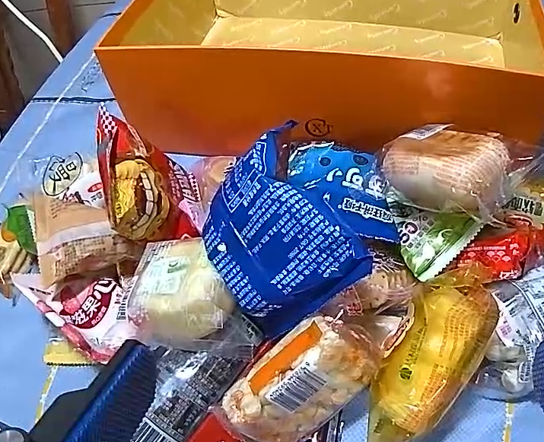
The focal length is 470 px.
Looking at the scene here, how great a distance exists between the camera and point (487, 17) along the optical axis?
427mm

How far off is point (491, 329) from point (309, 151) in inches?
6.66

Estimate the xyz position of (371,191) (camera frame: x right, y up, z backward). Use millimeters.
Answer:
(62, 19, -288)

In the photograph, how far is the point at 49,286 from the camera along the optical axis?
286mm

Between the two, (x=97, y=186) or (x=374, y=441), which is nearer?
(x=374, y=441)

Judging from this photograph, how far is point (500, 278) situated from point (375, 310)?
0.078 meters

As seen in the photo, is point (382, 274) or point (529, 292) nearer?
point (529, 292)

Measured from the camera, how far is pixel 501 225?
0.267 meters

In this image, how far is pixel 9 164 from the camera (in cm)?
44.4

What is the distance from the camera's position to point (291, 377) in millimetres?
225

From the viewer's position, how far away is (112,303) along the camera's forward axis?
0.297 meters

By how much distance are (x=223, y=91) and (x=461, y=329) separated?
22.8 cm

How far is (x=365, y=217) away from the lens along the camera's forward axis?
285mm

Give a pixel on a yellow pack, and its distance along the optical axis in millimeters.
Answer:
[436,360], 207 millimeters

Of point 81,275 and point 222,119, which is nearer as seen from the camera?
point 81,275

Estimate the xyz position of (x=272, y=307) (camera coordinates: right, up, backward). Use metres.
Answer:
(0.000, -0.046, -0.247)

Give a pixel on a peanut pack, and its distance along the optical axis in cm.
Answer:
[299, 383], 22.6 cm

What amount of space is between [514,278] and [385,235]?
0.084 meters

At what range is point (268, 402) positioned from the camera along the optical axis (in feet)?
0.751

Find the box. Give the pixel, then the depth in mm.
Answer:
(337, 94), 305 mm
